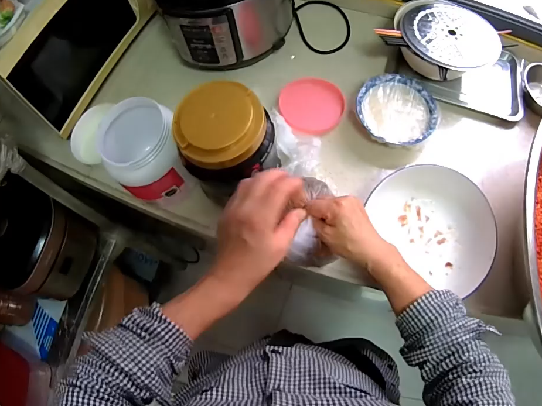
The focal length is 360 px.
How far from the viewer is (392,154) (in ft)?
2.010

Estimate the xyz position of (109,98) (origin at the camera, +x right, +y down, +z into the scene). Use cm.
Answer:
(-36.0, -22.0, 71.5)

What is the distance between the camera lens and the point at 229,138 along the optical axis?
1.436 ft

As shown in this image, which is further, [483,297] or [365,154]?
[365,154]

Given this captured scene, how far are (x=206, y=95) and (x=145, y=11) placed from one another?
442 mm

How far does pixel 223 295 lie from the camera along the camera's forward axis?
349 millimetres

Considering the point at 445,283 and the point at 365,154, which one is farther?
the point at 365,154

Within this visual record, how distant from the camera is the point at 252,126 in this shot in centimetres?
44.5

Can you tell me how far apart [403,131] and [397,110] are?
0.048 metres

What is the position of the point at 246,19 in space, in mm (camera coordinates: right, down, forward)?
(-49, -354, 635)

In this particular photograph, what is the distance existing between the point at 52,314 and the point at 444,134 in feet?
3.409

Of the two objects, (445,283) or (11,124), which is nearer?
(445,283)

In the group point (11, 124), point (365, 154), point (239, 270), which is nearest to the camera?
point (239, 270)

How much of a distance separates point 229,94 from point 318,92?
10.26 inches

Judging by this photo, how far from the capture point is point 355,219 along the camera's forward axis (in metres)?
0.418

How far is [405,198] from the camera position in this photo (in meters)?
0.566

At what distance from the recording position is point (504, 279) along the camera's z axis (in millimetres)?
546

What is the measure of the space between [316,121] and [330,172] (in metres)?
0.101

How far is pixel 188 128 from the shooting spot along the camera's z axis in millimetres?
440

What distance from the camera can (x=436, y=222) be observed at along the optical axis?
0.546 m

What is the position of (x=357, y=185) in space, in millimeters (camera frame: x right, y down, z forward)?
(142, -26, 585)

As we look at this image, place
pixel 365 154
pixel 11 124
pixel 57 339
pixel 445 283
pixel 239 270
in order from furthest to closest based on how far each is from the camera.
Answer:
pixel 57 339 > pixel 11 124 > pixel 365 154 > pixel 445 283 > pixel 239 270

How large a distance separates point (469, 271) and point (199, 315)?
1.365 feet
